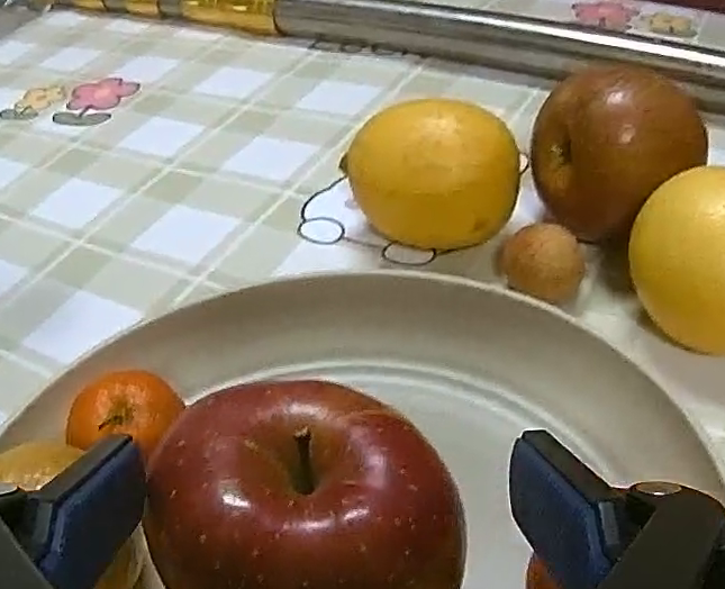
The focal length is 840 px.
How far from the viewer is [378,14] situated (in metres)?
0.452

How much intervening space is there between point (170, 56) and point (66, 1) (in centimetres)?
16.2

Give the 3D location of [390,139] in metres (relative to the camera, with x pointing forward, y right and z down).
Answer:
(0.294, 0.010, -0.054)

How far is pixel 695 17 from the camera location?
1.578 ft

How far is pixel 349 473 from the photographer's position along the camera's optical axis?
0.453 feet

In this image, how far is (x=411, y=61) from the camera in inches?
17.73

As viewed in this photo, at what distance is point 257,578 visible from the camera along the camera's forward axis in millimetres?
129

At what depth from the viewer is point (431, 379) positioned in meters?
0.257

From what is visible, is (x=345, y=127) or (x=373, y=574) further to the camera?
(x=345, y=127)

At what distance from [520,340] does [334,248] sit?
10.1 centimetres

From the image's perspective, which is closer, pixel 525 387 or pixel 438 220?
pixel 525 387

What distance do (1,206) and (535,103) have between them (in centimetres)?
26.4

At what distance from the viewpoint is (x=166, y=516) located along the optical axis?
13.5 cm

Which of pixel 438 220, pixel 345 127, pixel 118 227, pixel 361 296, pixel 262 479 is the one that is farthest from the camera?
pixel 345 127

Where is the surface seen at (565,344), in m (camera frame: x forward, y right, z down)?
(0.239, 0.059, 0.015)

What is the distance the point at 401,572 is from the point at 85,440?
0.120m

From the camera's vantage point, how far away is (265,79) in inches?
17.69

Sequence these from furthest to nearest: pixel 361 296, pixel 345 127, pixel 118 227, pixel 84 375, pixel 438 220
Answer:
pixel 345 127 → pixel 118 227 → pixel 438 220 → pixel 361 296 → pixel 84 375

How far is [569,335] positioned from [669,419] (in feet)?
0.135

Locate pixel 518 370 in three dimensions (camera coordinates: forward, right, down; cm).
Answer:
(24.8, 4.6, 2.3)

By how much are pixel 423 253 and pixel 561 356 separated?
0.300 ft

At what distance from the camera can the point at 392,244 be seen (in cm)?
32.5

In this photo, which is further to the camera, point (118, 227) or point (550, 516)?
point (118, 227)
